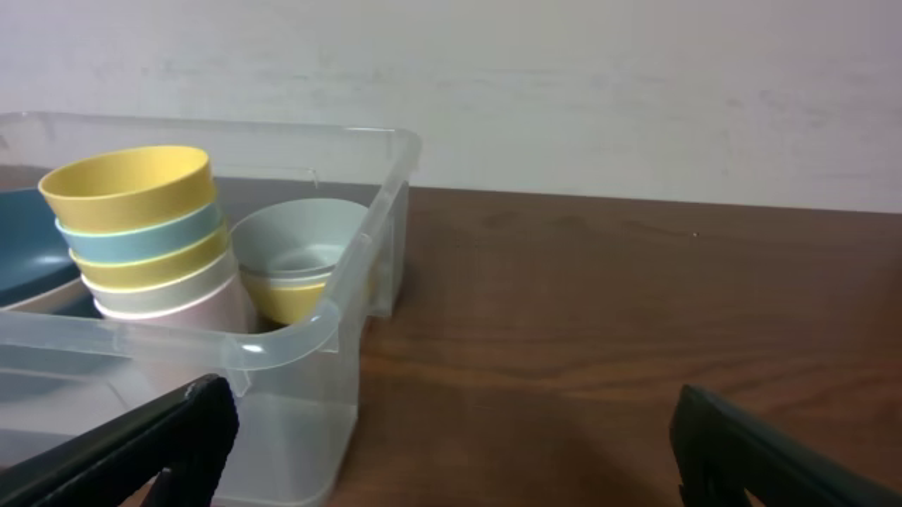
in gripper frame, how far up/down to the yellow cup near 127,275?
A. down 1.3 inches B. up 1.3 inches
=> A.
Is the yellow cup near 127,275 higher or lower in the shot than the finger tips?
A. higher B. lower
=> A.
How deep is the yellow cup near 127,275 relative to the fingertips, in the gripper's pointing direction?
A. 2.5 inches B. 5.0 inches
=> B.
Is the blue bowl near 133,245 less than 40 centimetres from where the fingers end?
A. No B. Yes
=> B.
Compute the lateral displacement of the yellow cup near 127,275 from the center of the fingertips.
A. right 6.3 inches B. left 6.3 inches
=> B.
